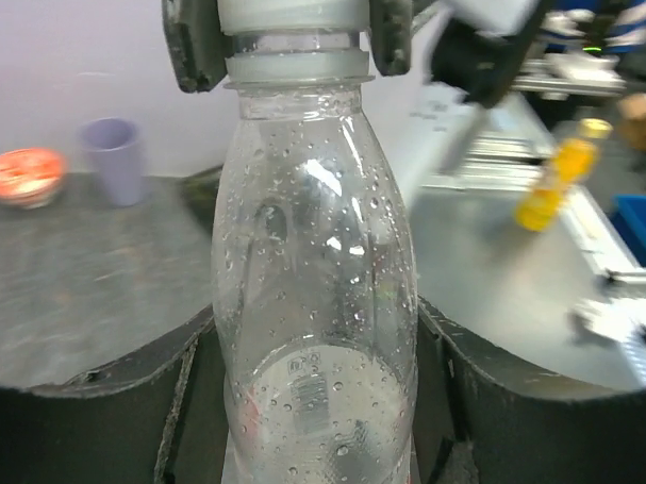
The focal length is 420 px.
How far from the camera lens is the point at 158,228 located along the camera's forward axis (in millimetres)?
686

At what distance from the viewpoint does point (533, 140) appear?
3.273 feet

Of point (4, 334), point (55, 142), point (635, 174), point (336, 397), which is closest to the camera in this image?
point (336, 397)

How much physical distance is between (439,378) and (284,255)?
0.147 ft

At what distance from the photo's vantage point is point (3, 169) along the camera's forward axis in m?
0.674

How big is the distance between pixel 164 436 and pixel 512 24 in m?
0.456

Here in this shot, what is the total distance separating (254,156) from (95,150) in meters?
0.618

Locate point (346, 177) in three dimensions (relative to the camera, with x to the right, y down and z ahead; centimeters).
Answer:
(0.5, -1.5, 9.4)

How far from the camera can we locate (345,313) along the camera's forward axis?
9.2 centimetres

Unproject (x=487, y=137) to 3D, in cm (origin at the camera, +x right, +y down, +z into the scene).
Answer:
(39.1, -24.8, 98.1)

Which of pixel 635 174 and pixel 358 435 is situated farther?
pixel 635 174

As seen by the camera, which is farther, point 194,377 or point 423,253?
point 423,253

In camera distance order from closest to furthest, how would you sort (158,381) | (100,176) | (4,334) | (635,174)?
(158,381) < (4,334) < (100,176) < (635,174)

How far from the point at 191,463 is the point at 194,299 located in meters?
0.546

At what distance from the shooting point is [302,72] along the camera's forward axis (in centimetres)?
8.2

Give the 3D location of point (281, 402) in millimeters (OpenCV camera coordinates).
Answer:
(-9, 36, 93)

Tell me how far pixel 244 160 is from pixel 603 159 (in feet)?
9.819

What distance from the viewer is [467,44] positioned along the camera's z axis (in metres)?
0.437

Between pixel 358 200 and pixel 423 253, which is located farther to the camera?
pixel 423 253

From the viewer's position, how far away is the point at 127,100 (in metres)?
0.709

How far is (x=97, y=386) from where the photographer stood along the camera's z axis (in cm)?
6.5

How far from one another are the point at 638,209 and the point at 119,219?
1669 mm

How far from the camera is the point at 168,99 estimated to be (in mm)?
715
